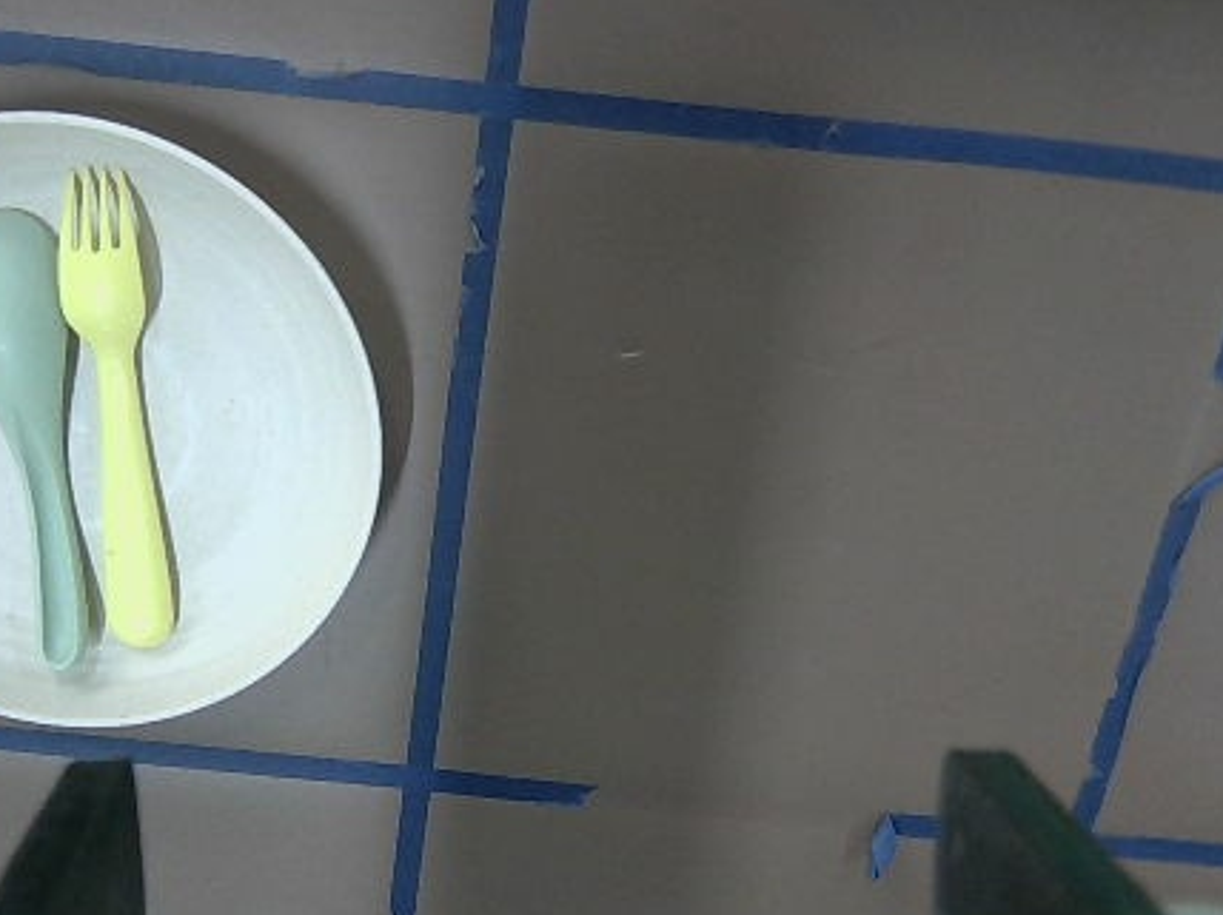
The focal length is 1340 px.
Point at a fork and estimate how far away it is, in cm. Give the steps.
Pixel: (104, 266)
Edge pixels: (87, 168), (146, 646)
Span in pixels = √((146 - 87)² + (646 - 168)²) = 482 px
Actual span ≈ 15.6 cm
Depth = focal length · actual span / span in pixels = 1340 · 15.6 / 482 = 43.4 cm
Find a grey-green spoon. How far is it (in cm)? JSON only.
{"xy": [7, 317], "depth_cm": 40.6}
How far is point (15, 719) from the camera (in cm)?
47.6
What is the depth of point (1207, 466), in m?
0.432
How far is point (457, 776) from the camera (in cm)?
47.8
